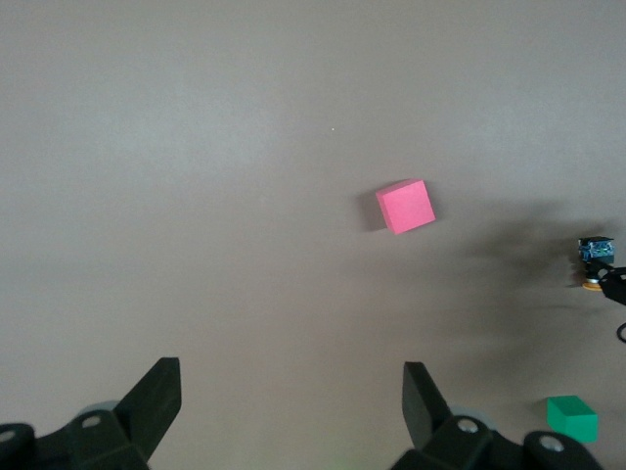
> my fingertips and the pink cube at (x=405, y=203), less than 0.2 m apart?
no
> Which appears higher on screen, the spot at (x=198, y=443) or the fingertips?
the fingertips
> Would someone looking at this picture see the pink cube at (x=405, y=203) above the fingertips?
yes
